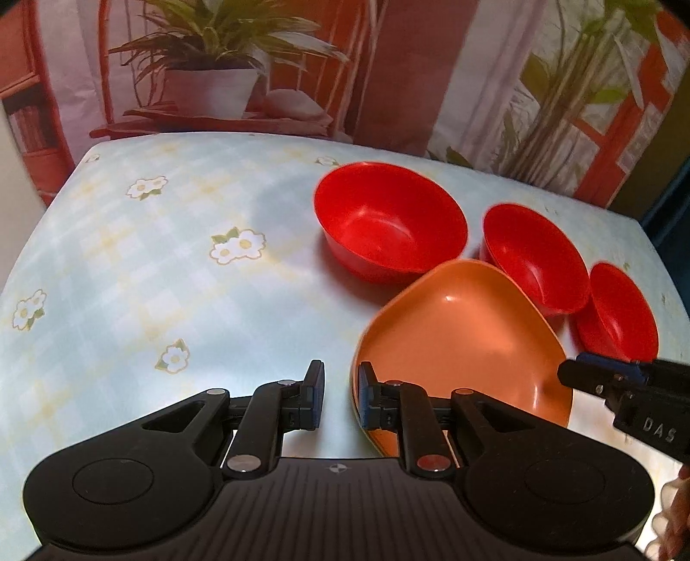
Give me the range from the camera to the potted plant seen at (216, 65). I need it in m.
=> 0.327
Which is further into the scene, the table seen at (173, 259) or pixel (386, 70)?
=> pixel (386, 70)
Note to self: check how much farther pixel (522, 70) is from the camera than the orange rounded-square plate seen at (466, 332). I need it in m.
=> 0.096
